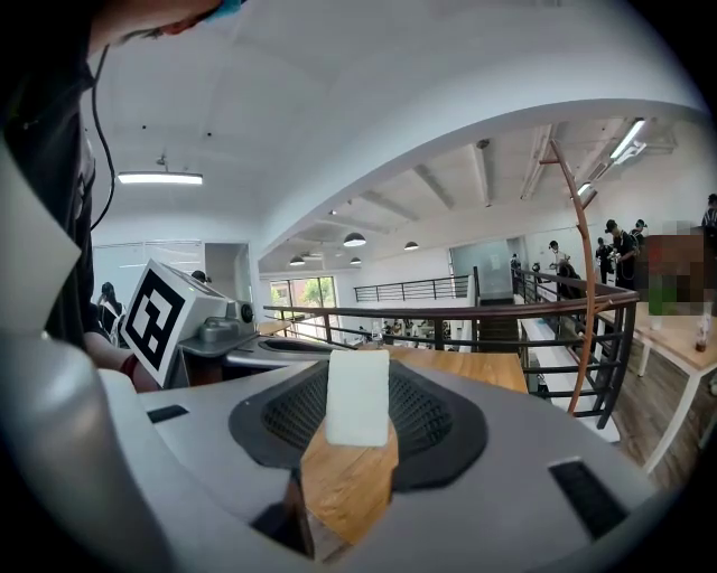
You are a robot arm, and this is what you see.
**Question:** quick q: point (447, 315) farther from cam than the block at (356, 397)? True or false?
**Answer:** True.

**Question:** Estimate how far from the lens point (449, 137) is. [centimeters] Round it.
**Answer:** 78 centimeters.

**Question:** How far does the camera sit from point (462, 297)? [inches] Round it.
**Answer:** 192 inches.

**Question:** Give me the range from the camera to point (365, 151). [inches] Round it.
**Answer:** 47 inches.

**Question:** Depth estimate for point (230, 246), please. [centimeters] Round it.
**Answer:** 261 centimeters.

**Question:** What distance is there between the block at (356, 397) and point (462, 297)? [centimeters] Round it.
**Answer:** 581 centimeters.

